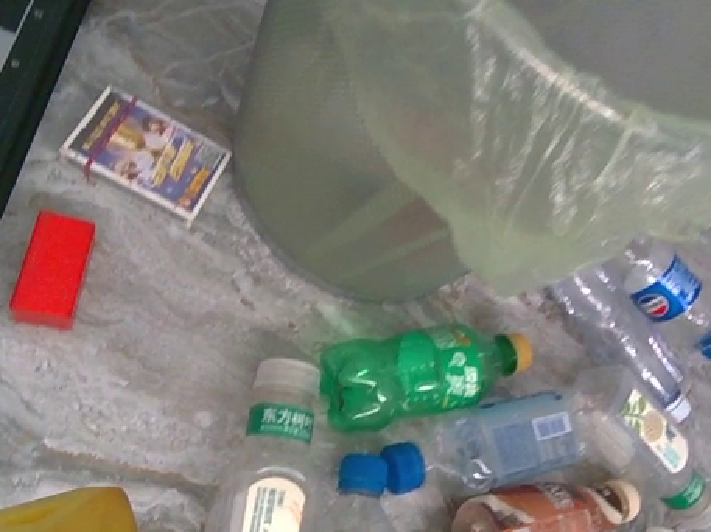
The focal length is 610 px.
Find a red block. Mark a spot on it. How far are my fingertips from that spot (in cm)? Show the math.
Where the fingertips would meet: at (436, 520), depth ≈ 9.3 cm
Red block: at (53, 266), depth ≈ 34.0 cm
Ahead = object depth - fingertip depth = 34.0 - 9.3 = 24.7 cm
Right of the fingertips ≈ -21.1 cm
Down from the fingertips ≈ -4.8 cm
Straight-line distance = √(ahead² + right² + down²) = √(24.7² + (-21.1)² + (-4.8)²) = 32.8 cm
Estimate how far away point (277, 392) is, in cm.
36.4
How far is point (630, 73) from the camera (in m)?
0.397
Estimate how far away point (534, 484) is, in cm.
43.6
